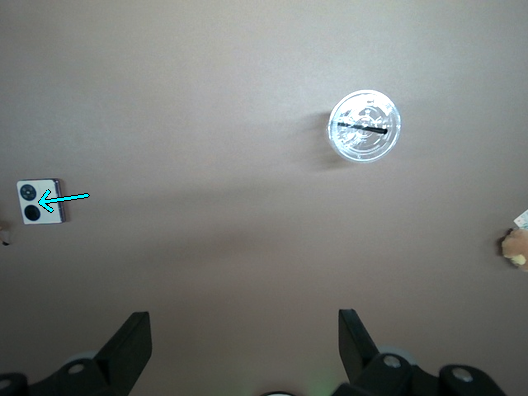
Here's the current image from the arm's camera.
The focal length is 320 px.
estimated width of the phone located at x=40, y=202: 82mm.
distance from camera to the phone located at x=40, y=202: 607mm.
